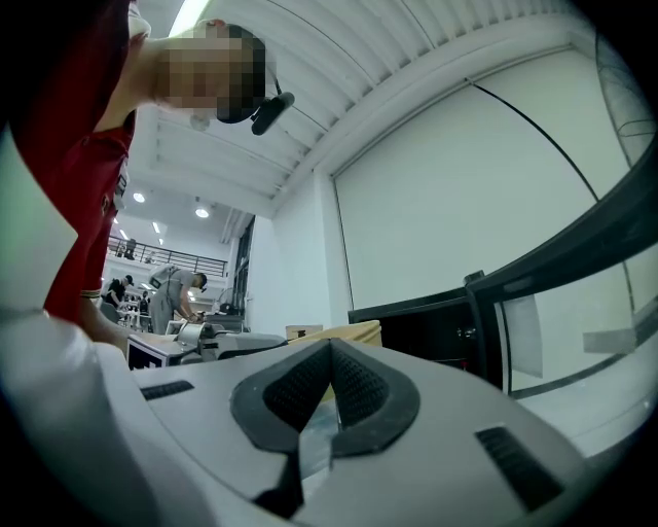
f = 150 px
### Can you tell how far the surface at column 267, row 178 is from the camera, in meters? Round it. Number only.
2.11

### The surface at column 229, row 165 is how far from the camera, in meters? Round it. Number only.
1.78

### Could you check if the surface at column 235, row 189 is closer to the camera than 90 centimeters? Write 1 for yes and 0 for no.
0

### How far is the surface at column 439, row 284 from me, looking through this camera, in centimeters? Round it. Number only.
80

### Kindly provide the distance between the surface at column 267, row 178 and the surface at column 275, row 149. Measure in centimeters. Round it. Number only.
50

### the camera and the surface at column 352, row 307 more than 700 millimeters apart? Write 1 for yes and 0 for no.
1

